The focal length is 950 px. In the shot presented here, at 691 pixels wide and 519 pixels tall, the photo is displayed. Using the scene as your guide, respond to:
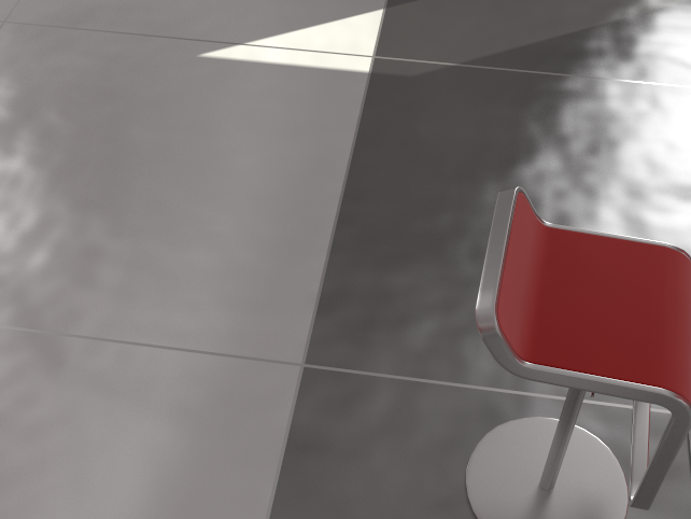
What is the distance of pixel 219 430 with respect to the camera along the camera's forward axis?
2.57 metres

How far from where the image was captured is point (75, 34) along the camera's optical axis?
3825mm

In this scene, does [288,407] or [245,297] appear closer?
[288,407]

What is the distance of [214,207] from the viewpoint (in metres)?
3.16

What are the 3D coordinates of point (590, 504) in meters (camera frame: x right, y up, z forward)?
(0.62, -0.62, 2.41)

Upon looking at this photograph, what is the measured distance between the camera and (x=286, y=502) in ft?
7.96

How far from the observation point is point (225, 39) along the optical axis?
3.81 m

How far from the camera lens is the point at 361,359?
274cm

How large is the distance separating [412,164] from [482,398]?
988mm

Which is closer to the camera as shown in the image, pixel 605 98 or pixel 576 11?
pixel 605 98

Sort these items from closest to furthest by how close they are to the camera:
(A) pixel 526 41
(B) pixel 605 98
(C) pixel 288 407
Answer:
(C) pixel 288 407, (B) pixel 605 98, (A) pixel 526 41

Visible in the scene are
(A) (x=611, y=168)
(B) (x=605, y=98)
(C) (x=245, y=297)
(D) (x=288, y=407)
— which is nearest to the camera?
(D) (x=288, y=407)

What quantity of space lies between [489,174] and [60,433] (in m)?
1.63

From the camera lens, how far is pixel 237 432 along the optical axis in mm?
2568

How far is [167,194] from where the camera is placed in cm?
320

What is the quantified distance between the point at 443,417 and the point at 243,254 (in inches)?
33.4

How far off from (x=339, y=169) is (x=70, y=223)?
0.91m

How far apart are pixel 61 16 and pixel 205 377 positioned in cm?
195

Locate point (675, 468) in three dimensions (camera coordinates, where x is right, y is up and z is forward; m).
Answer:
(0.87, -0.55, 2.49)

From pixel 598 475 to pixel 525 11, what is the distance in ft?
7.10

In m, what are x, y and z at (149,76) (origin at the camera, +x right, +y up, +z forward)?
(-0.74, 0.69, 3.64)

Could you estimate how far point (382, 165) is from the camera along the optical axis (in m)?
3.30

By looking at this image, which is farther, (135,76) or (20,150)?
(135,76)
